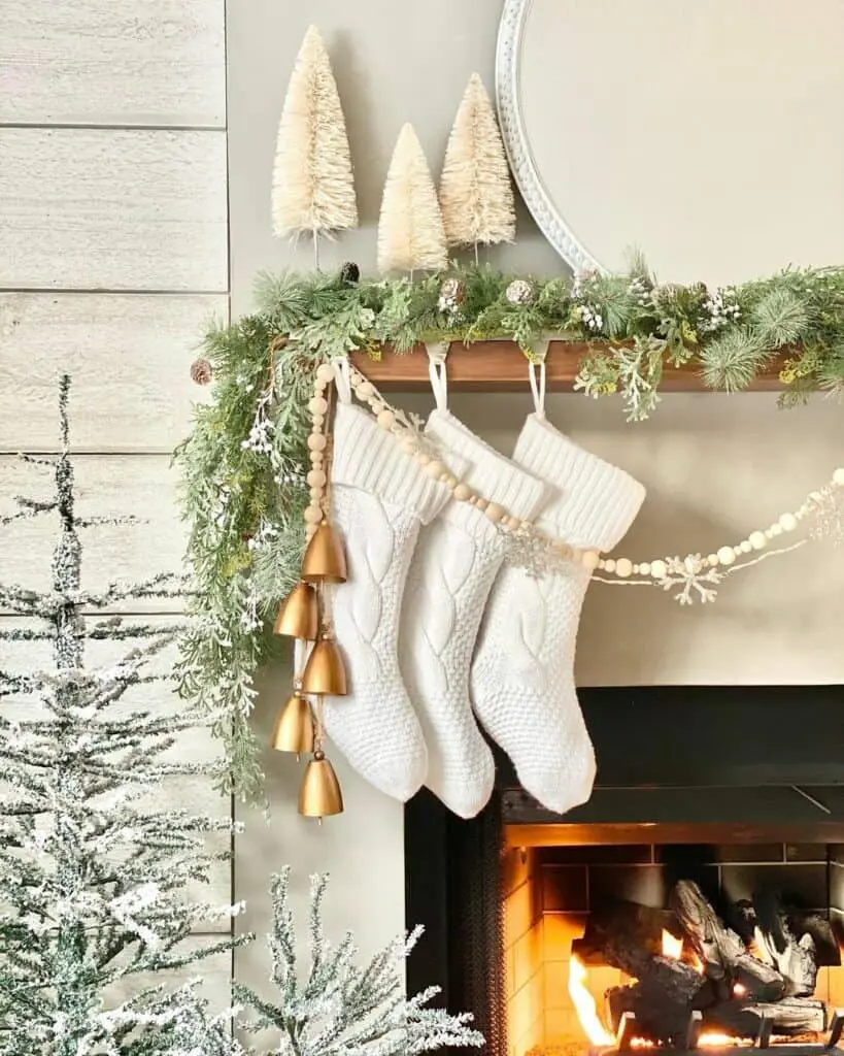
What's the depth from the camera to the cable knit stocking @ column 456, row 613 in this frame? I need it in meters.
Somewhere near 1.864 m.
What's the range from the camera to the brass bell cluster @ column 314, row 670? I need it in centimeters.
I'd estimate 181.5 cm.
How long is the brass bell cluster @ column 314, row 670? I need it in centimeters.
Approximately 33.1 cm.
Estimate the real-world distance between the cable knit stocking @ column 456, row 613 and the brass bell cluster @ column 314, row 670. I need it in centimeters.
Somewhere around 17.6 cm.
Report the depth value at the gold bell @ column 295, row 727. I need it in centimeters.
The camera is 184.0 cm from the gold bell @ column 295, row 727.
